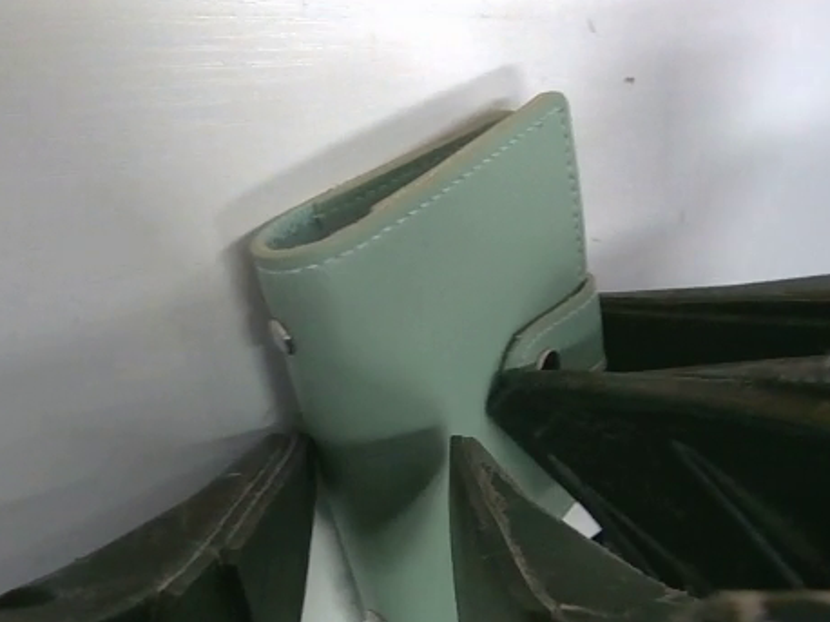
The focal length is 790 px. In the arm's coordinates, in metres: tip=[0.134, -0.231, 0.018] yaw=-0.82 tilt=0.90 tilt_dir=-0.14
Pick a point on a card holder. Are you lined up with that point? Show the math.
Card holder: pixel (430, 292)
Spot straight below the gripper: (375, 448)
Gap right in the picture: about 0.010 m
Gap up in the picture: about 0.029 m
Picture right, in the arm's axes = (cos(yaw), sin(yaw)) = (cos(-0.82), sin(-0.82)) = (0.682, -0.731)
Picture up, in the arm's axes = (-sin(yaw), cos(yaw)) = (0.731, 0.682)
Move = gap right * picture right + gap up * picture up = 0.010 * (0.682, -0.731) + 0.029 * (0.731, 0.682) = (0.028, 0.012) m
New position = tip + move = (0.134, -0.231) + (0.028, 0.012) = (0.162, -0.219) m
Length of the move = sqrt(0.028^2 + 0.012^2) = 0.030 m
Lined up (within 0.02 m)? 0.030 >= 0.02, so no
